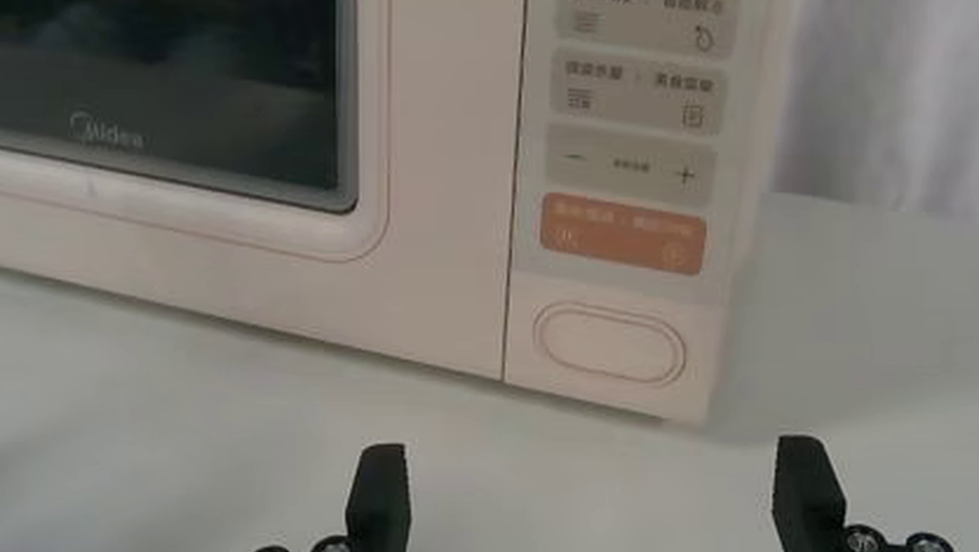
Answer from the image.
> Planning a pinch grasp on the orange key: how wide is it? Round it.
2 centimetres
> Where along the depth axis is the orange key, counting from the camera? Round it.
33 centimetres
